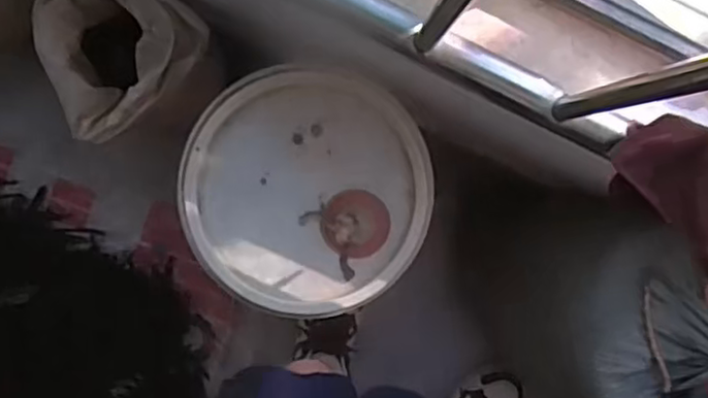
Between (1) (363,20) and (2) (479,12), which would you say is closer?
(1) (363,20)

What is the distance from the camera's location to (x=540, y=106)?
0.59 metres

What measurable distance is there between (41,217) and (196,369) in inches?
14.61

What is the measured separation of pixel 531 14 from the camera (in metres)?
0.65

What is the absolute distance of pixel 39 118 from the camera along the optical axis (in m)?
1.19

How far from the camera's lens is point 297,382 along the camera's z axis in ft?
2.16

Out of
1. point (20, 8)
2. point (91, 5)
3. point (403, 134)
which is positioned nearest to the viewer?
point (403, 134)

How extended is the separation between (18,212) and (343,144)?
661mm

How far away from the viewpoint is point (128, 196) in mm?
1245

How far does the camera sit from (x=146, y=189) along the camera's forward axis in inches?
49.34

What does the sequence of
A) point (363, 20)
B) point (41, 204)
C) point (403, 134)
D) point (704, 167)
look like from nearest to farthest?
1. point (704, 167)
2. point (363, 20)
3. point (403, 134)
4. point (41, 204)

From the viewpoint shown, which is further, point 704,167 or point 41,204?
point 41,204

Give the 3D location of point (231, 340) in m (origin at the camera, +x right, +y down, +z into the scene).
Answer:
(-0.209, 0.243, 1.208)

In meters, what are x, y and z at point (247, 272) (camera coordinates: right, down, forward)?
(-0.133, 0.092, 0.877)

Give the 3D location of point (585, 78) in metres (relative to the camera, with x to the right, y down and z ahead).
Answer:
(0.218, -0.113, 0.666)

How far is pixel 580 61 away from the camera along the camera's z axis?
660mm

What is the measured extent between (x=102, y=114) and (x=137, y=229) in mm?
321

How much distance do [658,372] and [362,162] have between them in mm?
431

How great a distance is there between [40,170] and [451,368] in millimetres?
800

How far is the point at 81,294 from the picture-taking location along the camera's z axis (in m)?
1.22

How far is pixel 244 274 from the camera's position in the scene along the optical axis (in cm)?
86.3

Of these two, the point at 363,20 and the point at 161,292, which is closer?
the point at 363,20

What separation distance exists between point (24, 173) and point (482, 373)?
0.87 metres
